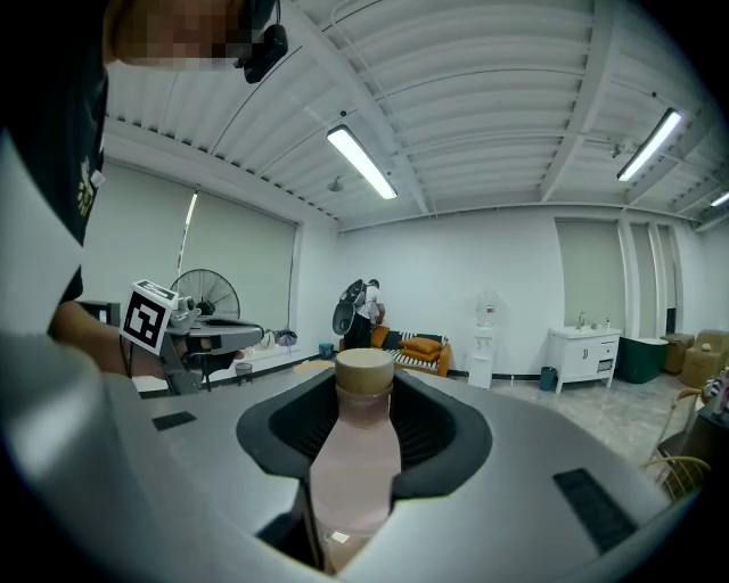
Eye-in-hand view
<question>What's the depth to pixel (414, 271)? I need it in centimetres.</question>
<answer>around 299.6 cm</answer>
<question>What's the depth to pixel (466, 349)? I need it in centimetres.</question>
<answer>around 242.9 cm</answer>
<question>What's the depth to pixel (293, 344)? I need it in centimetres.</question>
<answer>around 284.9 cm</answer>
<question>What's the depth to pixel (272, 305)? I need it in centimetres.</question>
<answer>around 279.4 cm</answer>
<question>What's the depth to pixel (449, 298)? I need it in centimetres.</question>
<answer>around 264.9 cm</answer>
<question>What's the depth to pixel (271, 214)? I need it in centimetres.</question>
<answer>around 266.8 cm</answer>
